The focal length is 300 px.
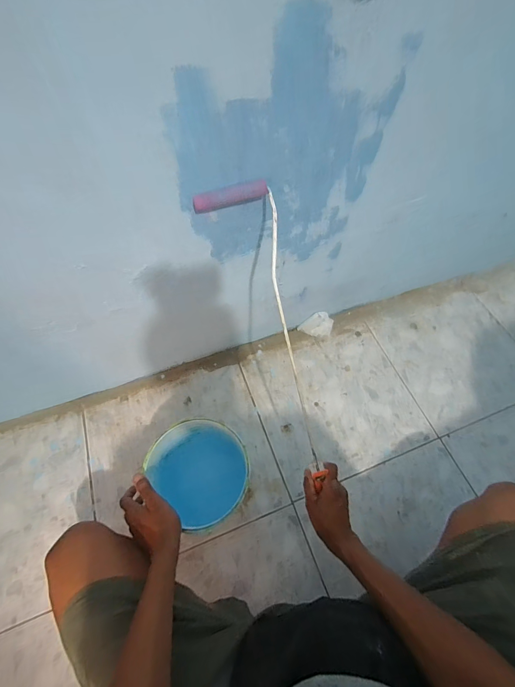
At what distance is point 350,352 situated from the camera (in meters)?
0.852

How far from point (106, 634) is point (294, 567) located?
0.359 m

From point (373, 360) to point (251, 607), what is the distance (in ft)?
2.044

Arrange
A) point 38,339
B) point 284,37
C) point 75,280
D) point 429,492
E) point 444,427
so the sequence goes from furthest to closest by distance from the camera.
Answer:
point 444,427, point 429,492, point 38,339, point 75,280, point 284,37

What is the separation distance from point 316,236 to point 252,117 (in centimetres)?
25.6

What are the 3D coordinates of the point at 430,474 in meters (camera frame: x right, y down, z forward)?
(0.404, 0.306, 0.708)

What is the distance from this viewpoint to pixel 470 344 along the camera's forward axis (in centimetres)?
87.5

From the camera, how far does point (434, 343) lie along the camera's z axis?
2.874 ft

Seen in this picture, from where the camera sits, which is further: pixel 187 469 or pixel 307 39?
pixel 187 469

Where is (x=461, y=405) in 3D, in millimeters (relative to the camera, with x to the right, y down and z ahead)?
(535, 162, 795)

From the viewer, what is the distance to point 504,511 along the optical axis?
470 mm

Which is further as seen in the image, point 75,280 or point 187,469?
point 187,469

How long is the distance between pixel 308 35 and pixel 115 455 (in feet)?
2.582

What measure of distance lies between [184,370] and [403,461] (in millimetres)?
585

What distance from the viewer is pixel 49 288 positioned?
1.498 feet

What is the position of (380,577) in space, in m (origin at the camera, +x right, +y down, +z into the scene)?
(0.163, 0.309, 0.401)

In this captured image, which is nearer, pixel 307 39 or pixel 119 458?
pixel 307 39

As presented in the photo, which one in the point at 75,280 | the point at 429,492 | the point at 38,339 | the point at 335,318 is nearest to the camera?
the point at 75,280

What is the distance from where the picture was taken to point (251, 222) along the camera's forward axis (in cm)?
49.5

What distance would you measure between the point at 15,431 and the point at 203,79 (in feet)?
2.624

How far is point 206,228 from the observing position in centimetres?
46.9

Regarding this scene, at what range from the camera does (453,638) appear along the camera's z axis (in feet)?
1.073

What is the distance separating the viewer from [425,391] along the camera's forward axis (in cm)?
80.4
